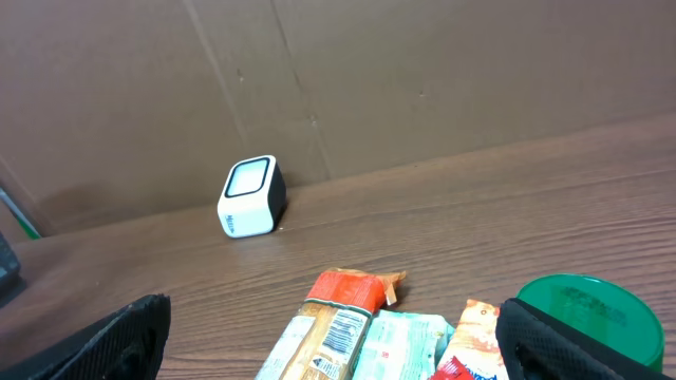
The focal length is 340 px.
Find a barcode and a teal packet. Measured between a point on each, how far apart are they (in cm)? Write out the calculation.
Barcode: at (341, 339), depth ≈ 27.8 cm
Teal packet: at (407, 339), depth ≈ 27.0 cm
Gap across the image ≈ 5.2 cm
Depth gap = 27.8 - 27.0 = 0.8 cm
Straight-line distance = √(gap across the image² + depth gap²) = √(5.2² + 0.8²) = 5.3 cm
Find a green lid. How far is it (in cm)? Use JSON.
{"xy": [585, 301], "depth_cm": 18.8}
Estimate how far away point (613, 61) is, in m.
0.490
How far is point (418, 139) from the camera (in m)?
0.596
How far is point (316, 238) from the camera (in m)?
0.489
